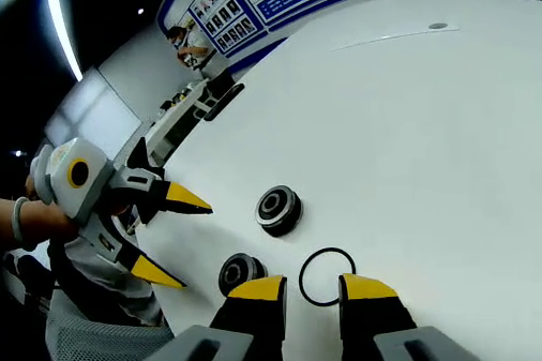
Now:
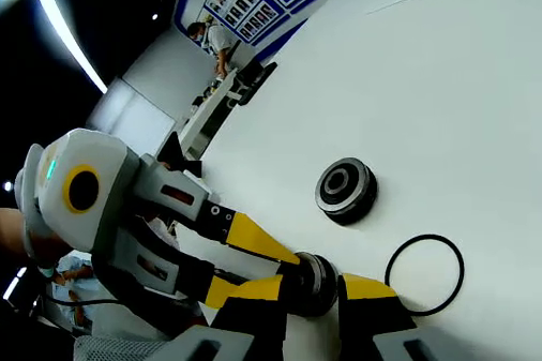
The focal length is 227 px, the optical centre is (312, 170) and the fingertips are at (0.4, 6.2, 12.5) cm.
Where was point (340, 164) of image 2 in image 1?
[275, 190]
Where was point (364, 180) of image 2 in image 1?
[291, 203]
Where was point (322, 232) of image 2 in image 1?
[258, 240]
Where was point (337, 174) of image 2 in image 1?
[272, 197]
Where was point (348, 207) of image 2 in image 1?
[277, 222]
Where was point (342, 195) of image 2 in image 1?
[273, 213]
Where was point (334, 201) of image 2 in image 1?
[267, 217]
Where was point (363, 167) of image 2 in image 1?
[291, 193]
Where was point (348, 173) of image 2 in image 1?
[280, 197]
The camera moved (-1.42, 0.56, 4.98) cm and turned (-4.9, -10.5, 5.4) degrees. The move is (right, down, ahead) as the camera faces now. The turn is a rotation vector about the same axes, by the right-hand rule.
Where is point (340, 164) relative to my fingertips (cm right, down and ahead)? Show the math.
Match in image 1: (275, 190)
Lens distortion: small
Corrected for the turn = (275, 190) rotated by (4.9, 10.5, -5.4) degrees = (318, 172)
Shift in x = 318 - 340 = -22 px
Pixels from centre = 318 - 312 = 6 px
Depth = (focal length · move right - pixels from centre · move ahead) / shift = (227 · (-1.42) - 6 · 4.98) / (-22) = (-322.34 - 29.88) / (-22) = -352.22 / (-22) = 16.0 cm
Right of the camera = (x - centre x) · depth / focal length = (340 - 312) · 16.0 / 227 = 2.0 cm
Down from the camera = (y - centre y) · depth / focal length = (164 - 170) · 16.0 / 227 = -0.4 cm
Offset = (right, down, depth) - fingertips = (2.0, -0.4, 16.0) - (0.4, 6.2, 12.5) = (1.6, -6.6, 3.5) cm
Between the fingers? no
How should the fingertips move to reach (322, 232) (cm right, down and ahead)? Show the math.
Match in image 1: (258, 240)
Lens distortion: too large to triangulate
Estimated depth ≈ 16.2 cm
Right of the camera ≈ 0.8 cm
Down from the camera ≈ 4.6 cm
Offset = (right, down, depth) - fingertips = (0.8, 4.6, 16.2) - (0.4, 6.2, 12.5) = (0.4, -1.6, 3.7) cm
Between the fingers? no
